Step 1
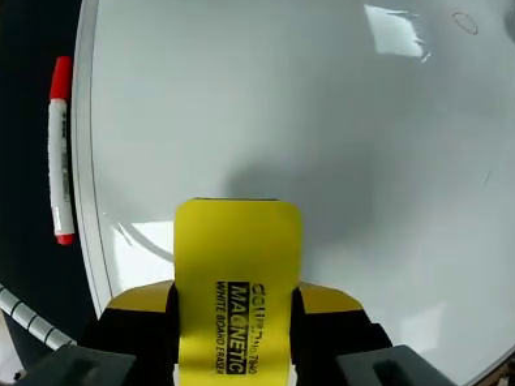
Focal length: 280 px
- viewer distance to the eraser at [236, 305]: 94mm
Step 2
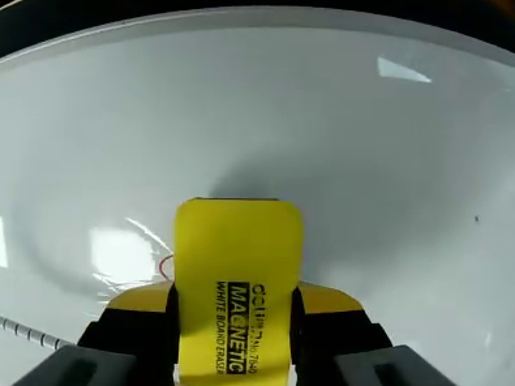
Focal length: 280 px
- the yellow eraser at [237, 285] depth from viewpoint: 92mm
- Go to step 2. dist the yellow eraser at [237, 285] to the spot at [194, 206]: 31mm
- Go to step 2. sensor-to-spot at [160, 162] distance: 142mm
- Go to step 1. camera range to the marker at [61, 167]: 160mm
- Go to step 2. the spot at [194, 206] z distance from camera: 93mm
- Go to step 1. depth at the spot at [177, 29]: 167mm
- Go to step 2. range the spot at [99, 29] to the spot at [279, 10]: 119mm
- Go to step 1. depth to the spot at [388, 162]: 182mm
